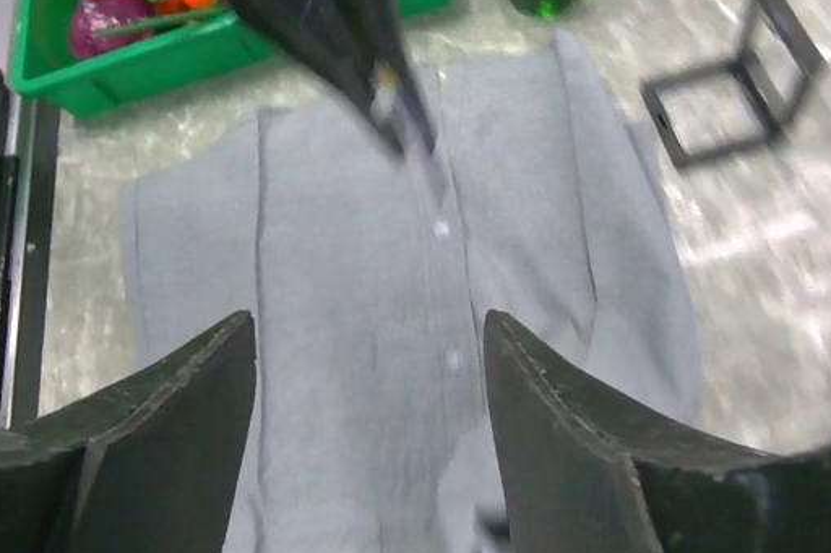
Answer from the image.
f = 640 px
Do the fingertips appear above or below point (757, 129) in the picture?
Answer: below
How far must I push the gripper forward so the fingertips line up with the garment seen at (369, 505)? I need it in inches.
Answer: 1.7 inches
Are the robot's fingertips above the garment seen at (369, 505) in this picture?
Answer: yes
